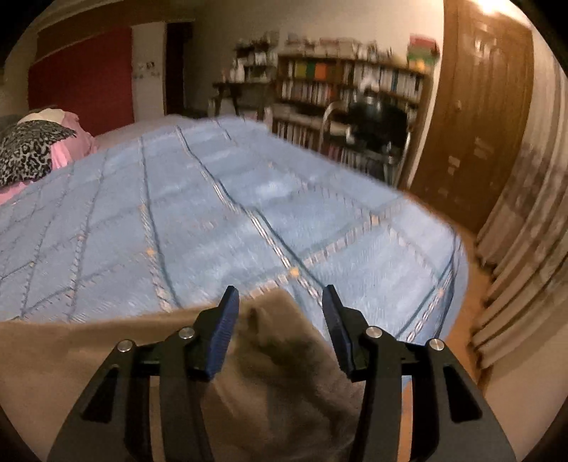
Okay, the surface at (239, 282) versus the surface at (385, 198): which one's closer to the camera?
the surface at (239, 282)
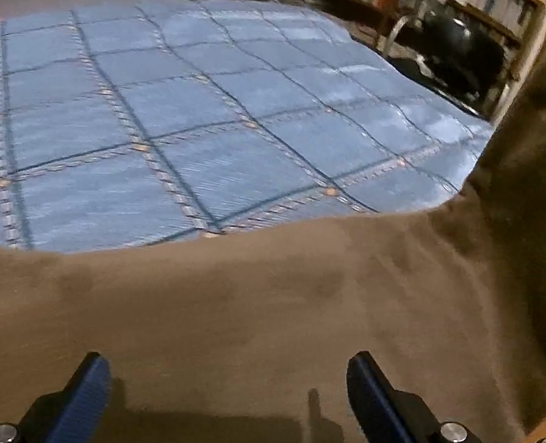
Okay, the surface at (144, 440) versus the surface at (431, 256): which one's closer to the camera?
the surface at (144, 440)
